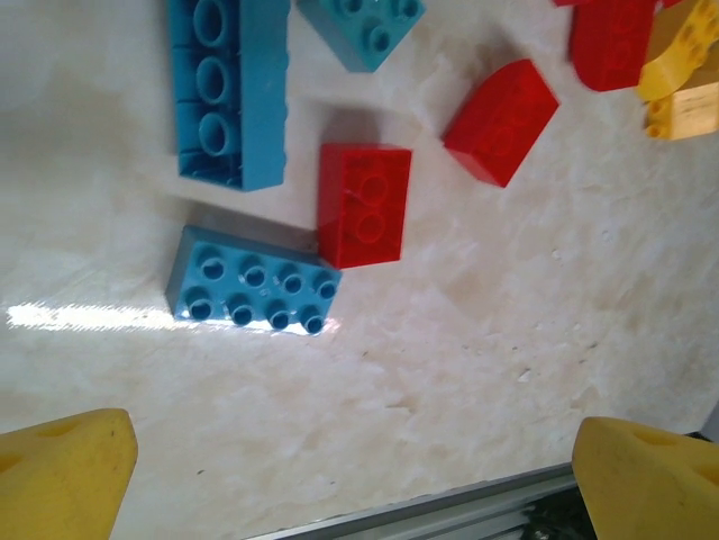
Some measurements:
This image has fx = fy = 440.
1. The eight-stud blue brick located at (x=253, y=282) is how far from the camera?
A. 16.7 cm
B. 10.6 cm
A
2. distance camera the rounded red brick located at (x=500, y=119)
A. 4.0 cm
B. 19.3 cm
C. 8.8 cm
B
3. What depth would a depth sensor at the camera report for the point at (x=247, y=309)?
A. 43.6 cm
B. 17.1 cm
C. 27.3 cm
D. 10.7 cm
B
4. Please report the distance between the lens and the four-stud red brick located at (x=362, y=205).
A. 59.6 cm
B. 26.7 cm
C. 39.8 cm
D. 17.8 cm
D
